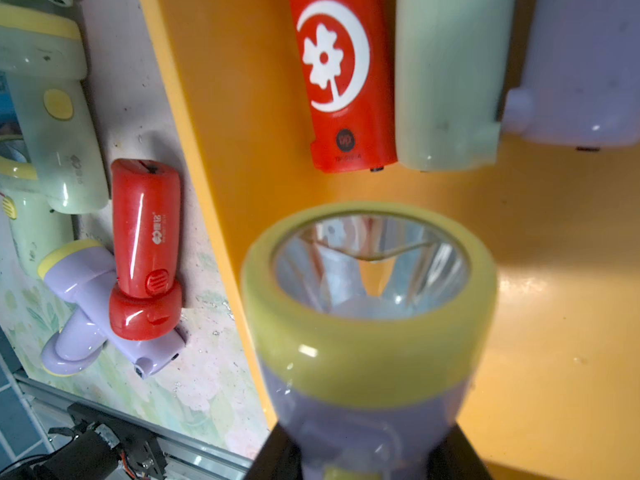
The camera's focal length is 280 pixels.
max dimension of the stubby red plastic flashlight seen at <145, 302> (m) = 0.124
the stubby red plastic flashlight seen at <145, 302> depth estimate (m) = 0.205
